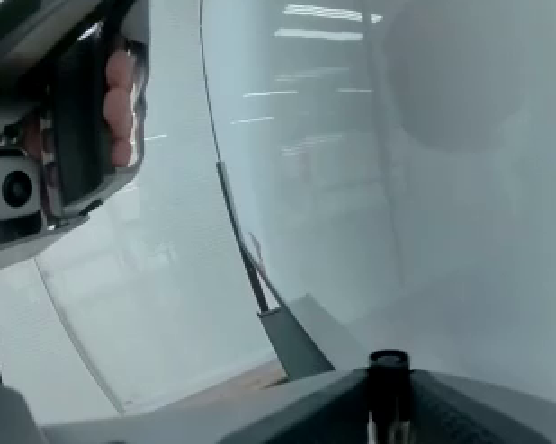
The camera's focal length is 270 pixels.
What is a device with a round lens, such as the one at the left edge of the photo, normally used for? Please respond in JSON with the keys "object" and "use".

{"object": "camera", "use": "capturing images or video"}

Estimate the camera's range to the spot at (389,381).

8.9 centimetres

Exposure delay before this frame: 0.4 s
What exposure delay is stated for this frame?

The stated exposure delay is 0.4 s.

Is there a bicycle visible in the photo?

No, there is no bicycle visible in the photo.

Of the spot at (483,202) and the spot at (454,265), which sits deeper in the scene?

the spot at (454,265)

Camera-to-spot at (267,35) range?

23.9 centimetres

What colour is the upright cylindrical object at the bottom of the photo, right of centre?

The upright cylindrical object is black.

